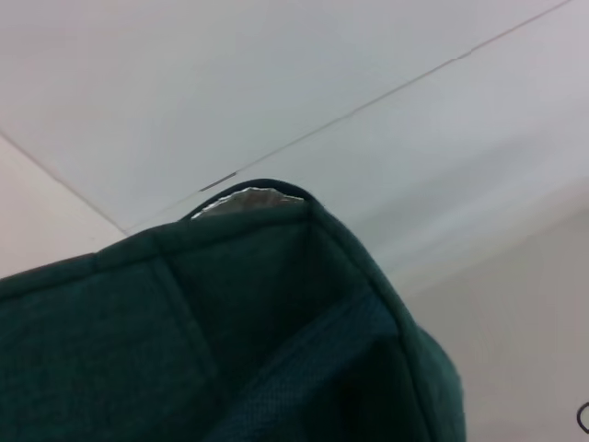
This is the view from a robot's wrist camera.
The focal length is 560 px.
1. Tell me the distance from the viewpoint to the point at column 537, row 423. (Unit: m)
1.52 metres
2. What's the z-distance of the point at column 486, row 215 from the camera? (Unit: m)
1.20 metres
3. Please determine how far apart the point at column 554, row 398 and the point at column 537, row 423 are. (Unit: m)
0.08 metres
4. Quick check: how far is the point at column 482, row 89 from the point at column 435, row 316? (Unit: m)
1.01 metres
